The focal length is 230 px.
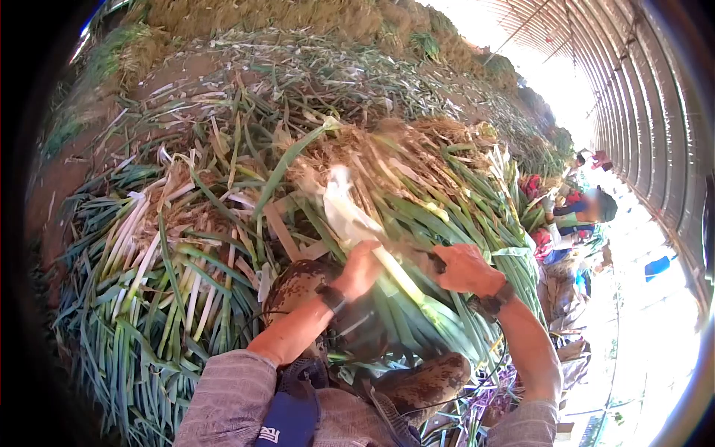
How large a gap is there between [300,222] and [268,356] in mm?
692

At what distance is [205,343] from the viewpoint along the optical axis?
529mm

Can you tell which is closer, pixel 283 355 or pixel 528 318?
pixel 528 318

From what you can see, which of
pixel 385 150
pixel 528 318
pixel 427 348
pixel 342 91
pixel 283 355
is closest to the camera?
pixel 528 318

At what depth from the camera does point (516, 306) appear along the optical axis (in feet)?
0.983

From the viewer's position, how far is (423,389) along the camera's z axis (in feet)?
1.472

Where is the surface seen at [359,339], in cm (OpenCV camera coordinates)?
(-4.0, 31.9, 59.4)

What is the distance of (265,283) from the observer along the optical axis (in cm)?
71.0

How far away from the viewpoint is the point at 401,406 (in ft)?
1.453

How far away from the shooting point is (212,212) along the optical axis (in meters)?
0.684

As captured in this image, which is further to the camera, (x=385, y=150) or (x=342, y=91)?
(x=342, y=91)

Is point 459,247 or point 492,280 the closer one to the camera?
point 492,280

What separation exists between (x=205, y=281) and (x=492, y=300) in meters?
0.795

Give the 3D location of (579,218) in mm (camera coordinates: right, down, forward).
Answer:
(1442, -62, 1115)

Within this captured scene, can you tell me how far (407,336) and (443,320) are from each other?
11.3 cm

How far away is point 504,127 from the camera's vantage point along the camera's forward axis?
11.199 ft

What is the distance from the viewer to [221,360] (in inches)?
9.83

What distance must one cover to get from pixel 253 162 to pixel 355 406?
1.030m

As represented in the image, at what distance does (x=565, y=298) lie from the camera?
162.8 cm

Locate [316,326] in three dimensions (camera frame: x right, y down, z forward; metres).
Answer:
(-0.107, 0.186, 0.392)

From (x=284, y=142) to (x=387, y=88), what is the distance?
1490 mm

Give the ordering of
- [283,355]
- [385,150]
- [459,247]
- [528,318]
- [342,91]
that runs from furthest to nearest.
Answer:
[342,91] → [385,150] → [459,247] → [283,355] → [528,318]

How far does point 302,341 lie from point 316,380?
12.4cm
